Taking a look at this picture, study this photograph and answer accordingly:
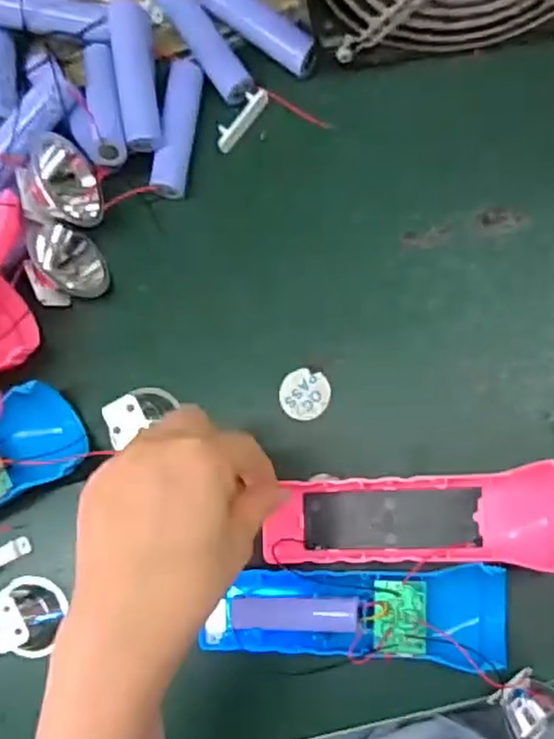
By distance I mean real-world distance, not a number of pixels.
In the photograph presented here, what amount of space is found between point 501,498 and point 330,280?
14.8 centimetres

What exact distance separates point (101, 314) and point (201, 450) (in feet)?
0.557

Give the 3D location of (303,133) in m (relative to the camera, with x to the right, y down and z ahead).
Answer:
(0.017, -0.120, 0.402)

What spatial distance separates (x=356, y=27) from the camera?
364mm

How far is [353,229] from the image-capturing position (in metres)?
0.386

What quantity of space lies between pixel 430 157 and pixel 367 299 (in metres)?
0.078

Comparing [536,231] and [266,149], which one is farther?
[266,149]

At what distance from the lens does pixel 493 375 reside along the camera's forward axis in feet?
1.146

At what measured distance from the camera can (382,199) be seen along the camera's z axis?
384mm

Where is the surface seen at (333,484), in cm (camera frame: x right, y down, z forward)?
(3.0, 6.0, 34.6)

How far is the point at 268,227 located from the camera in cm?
39.8

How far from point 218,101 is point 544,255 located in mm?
192

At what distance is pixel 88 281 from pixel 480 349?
0.216 m

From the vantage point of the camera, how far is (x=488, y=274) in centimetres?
36.2

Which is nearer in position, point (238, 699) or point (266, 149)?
point (238, 699)

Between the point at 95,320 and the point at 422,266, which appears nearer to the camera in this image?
the point at 422,266

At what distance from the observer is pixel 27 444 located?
388 millimetres

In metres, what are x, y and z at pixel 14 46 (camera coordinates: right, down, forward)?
(-0.136, -0.163, 0.426)

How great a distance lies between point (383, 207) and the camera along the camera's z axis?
383mm

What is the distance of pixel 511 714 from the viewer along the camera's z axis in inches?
11.49

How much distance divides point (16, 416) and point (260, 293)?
0.480 ft
